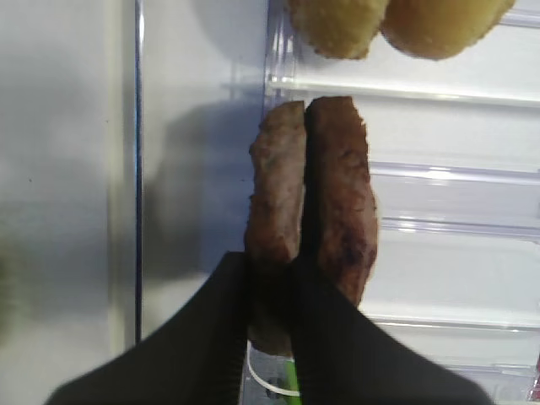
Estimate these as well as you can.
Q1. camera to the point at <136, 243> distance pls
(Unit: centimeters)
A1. 21.0 cm

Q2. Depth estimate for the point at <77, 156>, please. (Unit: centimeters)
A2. 19.6 cm

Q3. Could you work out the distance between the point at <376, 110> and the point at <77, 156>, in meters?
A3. 0.145 m

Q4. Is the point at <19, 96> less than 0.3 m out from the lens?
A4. yes

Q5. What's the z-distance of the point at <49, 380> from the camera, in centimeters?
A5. 22.6 cm

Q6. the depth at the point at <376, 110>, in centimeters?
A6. 20.2 cm

